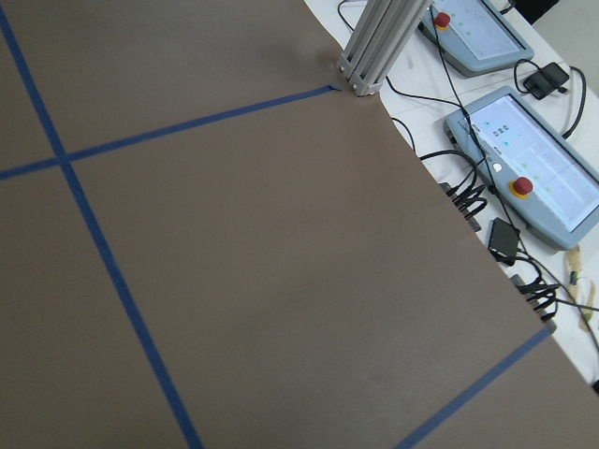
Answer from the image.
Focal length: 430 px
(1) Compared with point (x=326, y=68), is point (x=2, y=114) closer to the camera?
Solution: Yep
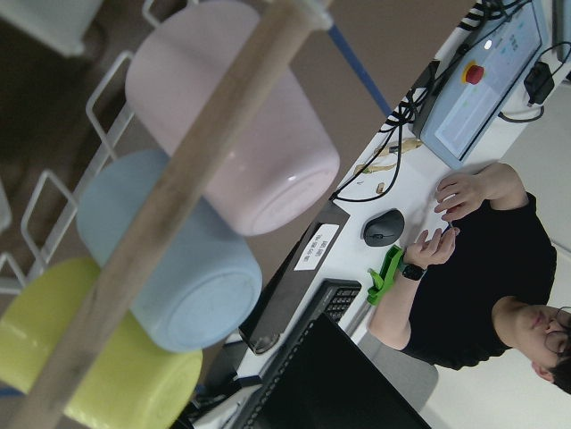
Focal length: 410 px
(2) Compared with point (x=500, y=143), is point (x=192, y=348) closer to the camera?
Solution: Yep
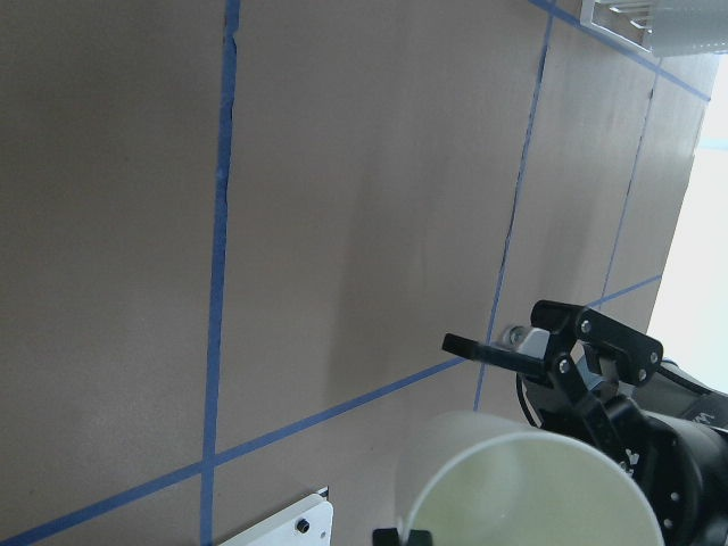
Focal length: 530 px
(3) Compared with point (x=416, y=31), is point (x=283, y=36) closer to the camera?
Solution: Yep
